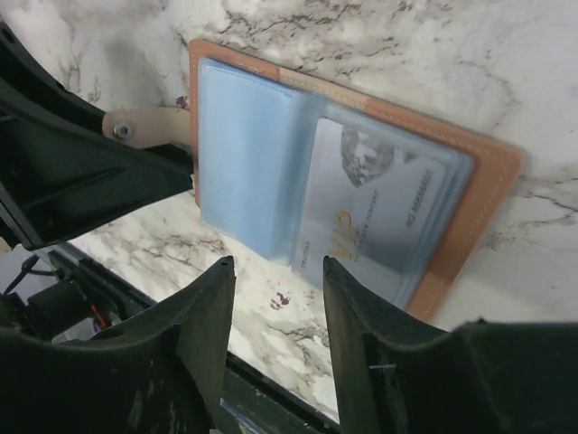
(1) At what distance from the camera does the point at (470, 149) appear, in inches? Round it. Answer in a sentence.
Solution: I'd estimate 5 in.
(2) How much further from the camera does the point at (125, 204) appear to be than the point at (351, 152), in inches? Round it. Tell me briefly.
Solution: by 2 in
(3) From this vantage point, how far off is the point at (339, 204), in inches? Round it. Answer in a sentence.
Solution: Its depth is about 6 in.
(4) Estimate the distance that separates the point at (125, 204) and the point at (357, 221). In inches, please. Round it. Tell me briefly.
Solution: Looks like 5 in.
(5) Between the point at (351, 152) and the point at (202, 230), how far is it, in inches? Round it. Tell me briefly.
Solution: Just about 6 in.
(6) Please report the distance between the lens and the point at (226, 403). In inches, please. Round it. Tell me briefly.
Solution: Around 14 in.
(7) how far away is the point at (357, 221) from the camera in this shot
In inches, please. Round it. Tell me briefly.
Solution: Estimated at 6 in.
